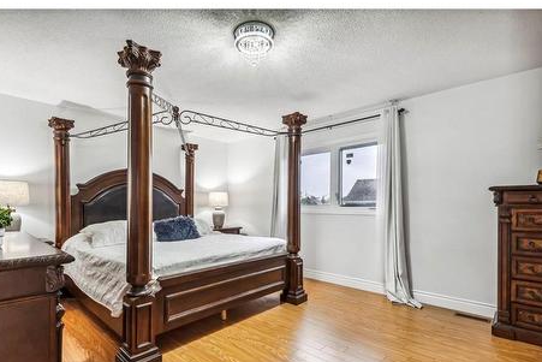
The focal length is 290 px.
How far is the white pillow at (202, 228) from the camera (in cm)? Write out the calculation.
Edge pixels: (196, 217), (203, 236)
Physical span ≈ 27.4 cm
Span in pixels = √((203 - 196)² + (236 - 217)²) = 20 px
Depth = focal length × physical span / span in pixels = 290 × 27.4 / 20 = 397.3 cm
